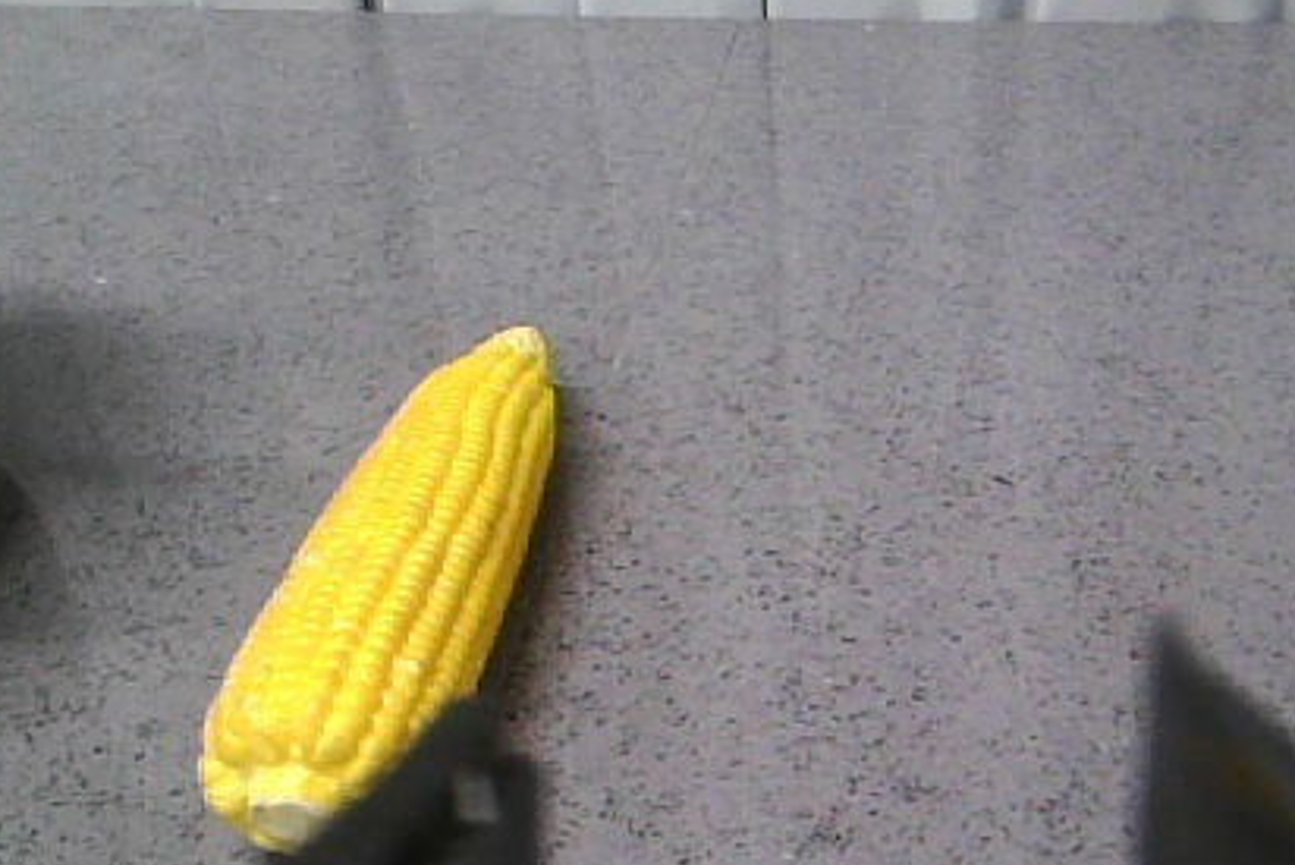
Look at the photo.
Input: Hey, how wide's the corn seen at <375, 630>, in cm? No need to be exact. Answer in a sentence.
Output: The span of the corn seen at <375, 630> from edge to edge is 5 cm.
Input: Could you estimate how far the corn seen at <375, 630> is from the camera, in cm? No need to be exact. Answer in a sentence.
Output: From the viewpoint of this photo, the corn seen at <375, 630> is 33 cm away.
